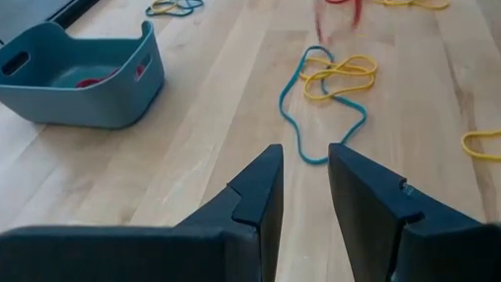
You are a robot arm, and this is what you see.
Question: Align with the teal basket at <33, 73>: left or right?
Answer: Left.

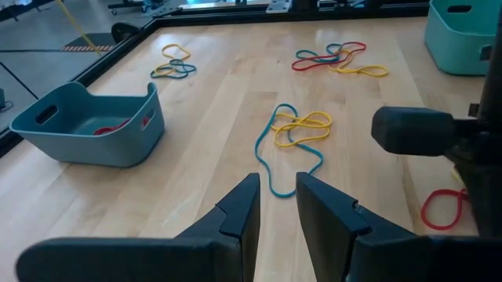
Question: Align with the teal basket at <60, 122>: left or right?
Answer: Left.

